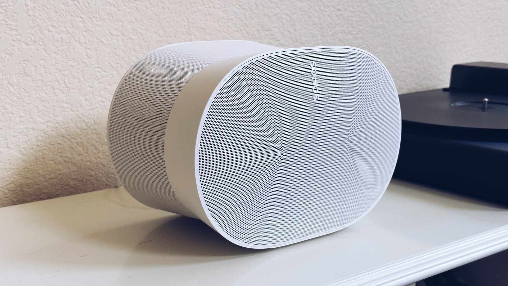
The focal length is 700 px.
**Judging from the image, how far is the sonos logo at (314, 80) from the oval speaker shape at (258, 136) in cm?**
6.8 cm.

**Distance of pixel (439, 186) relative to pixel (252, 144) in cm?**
27.8 cm.

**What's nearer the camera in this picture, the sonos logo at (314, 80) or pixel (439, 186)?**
The sonos logo at (314, 80).

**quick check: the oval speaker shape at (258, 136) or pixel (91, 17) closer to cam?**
The oval speaker shape at (258, 136).

